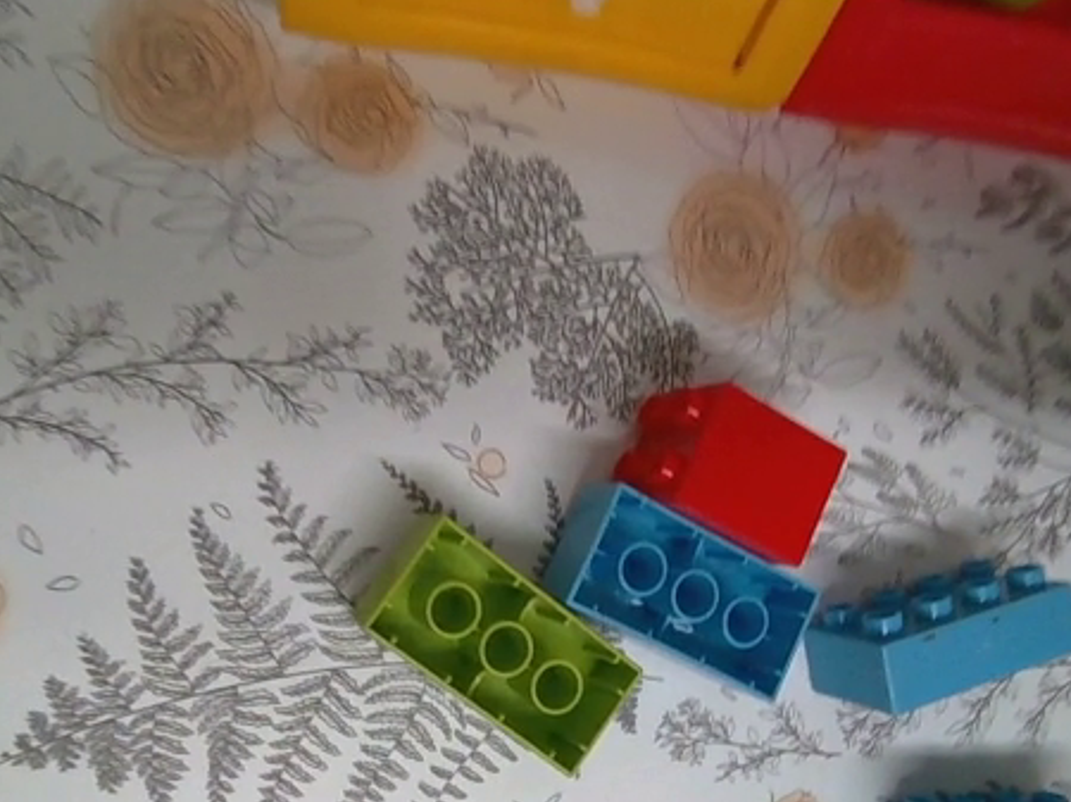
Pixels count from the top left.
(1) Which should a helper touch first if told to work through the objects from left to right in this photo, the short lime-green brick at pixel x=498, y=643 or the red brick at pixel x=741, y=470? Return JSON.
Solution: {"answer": "the short lime-green brick"}
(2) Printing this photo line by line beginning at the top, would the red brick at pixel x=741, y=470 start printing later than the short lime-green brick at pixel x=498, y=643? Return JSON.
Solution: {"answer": "no"}
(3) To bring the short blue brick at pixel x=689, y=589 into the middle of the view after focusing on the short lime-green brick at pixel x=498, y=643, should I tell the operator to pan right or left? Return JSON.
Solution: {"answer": "right"}
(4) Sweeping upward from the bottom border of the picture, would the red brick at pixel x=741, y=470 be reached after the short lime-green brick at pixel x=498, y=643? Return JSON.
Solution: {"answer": "yes"}
